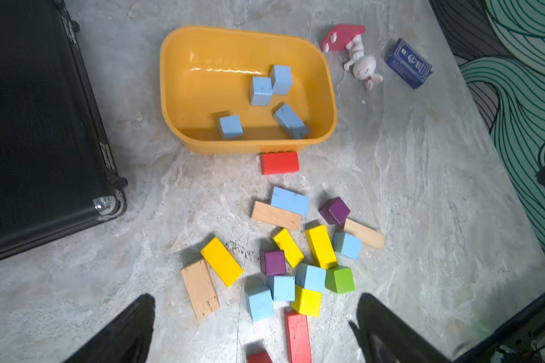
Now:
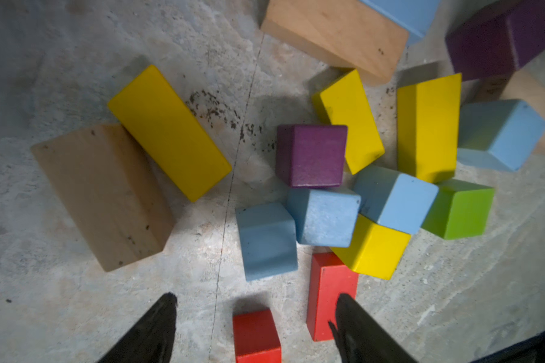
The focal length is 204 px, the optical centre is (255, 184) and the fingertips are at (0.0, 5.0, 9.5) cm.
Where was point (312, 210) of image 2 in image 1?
[276, 284]
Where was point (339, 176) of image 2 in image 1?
[284, 269]
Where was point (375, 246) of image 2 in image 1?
[307, 299]
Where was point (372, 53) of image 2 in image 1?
[289, 223]
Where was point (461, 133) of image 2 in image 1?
[334, 245]
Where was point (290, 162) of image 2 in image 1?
[265, 265]
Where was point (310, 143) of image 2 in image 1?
[271, 258]
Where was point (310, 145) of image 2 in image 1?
[271, 258]
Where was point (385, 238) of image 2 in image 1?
[310, 295]
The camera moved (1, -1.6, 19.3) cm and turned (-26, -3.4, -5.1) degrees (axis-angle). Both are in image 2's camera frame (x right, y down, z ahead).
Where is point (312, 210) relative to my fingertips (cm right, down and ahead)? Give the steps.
Same point in image 1: (276, 284)
Lens distortion: small, but non-square pixels can throw off triangulation
Depth by eye ~ 10.6 cm
Right of the camera = (x - centre x) * depth / focal length = (312 - 255) * 10.6 / 204 = 3.0 cm
Down from the camera = (y - centre y) * depth / focal length = (210 - 184) * 10.6 / 204 = 1.4 cm
Offset = (right, down, depth) - fingertips = (3.0, 1.4, 10.6) - (0.0, 5.0, 9.5) = (3.0, -3.6, 1.1) cm
Between the fingers? no
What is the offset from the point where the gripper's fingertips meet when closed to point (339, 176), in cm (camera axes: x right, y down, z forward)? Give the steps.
Same point in image 1: (284, 269)
Lens distortion: small
Without the rotation = (284, 269) rotated by (26, 3.4, 5.1) degrees = (291, 175)
Disparity in x = 291 - 339 = -48 px
Pixels from centre = 291 - 255 = 36 px
Depth = (focal length * move right - pixels from centre * move ahead) / disparity = (204 * 1 - 36 * 19.3) / (-48) = (204 - 694.8) / (-48) = -490.8 / (-48) = 10.2 cm
Right of the camera = (x - centre x) * depth / focal length = (339 - 255) * 10.2 / 204 = 4.2 cm
Down from the camera = (y - centre y) * depth / focal length = (176 - 184) * 10.2 / 204 = -0.4 cm
Offset = (right, down, depth) - fingertips = (4.2, -0.4, 10.2) - (0.0, 5.0, 9.5) = (4.2, -5.4, 0.7) cm
Between the fingers? no
